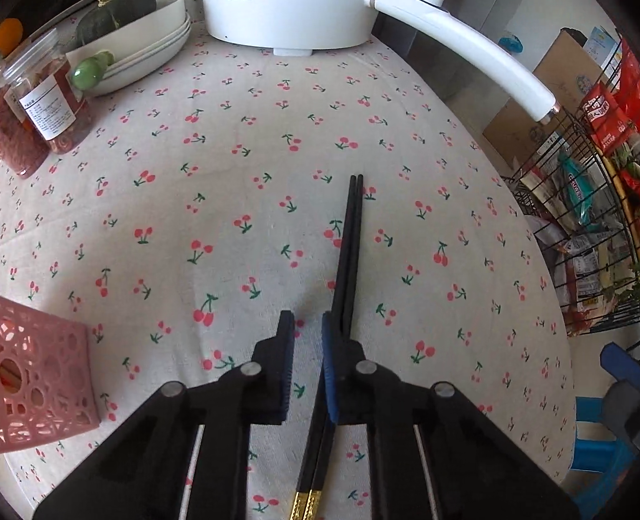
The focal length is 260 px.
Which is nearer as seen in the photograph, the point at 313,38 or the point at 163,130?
the point at 163,130

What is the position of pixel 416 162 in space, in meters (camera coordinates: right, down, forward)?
(0.078, -0.077, 0.186)

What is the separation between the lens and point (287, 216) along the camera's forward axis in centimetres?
15.1

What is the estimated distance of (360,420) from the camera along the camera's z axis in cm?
6.4

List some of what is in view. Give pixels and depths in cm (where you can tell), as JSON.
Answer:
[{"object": "pink utensil basket", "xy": [34, 376]}, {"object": "long handle", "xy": [464, 50]}, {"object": "cherry-print tablecloth", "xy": [234, 180], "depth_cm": 15.3}, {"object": "white electric pot", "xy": [285, 17]}]

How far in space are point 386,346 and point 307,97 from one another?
0.202 meters

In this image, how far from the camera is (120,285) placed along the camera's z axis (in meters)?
0.118

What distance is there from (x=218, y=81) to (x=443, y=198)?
22.3cm

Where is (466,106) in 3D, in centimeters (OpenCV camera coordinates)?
(61.9, -62.7, 79.5)

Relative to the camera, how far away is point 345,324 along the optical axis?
13.1cm

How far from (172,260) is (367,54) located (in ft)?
1.024

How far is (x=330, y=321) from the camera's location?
0.116 m

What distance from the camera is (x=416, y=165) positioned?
0.606 ft

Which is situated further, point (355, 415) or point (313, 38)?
point (313, 38)

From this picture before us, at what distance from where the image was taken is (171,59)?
186 millimetres

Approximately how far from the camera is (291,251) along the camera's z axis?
5.69 inches

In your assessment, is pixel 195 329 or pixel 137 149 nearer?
pixel 195 329

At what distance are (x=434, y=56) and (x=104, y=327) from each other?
0.656 m
